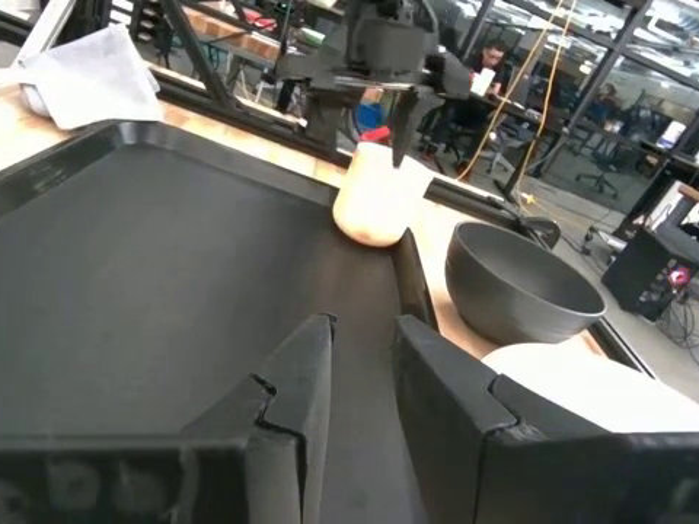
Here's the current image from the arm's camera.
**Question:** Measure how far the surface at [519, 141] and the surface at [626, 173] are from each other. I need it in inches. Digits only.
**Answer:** 45.2

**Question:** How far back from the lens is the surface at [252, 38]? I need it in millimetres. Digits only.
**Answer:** 1525

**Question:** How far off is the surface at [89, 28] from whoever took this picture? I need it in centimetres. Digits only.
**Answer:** 65.1

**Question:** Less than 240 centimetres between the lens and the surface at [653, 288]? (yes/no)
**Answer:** no

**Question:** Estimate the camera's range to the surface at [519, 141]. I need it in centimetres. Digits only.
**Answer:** 471.1

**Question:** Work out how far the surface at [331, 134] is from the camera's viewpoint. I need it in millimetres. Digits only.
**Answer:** 699

